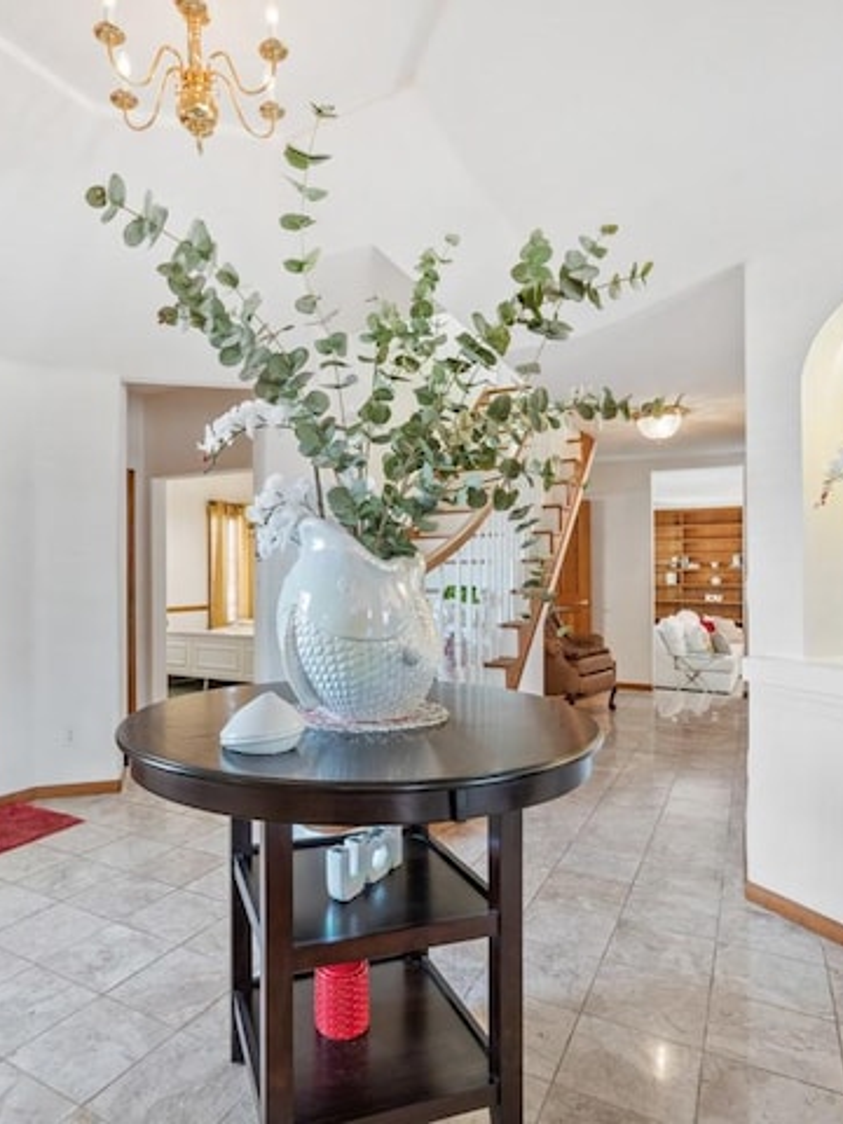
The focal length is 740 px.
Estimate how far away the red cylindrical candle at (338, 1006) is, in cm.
152.6
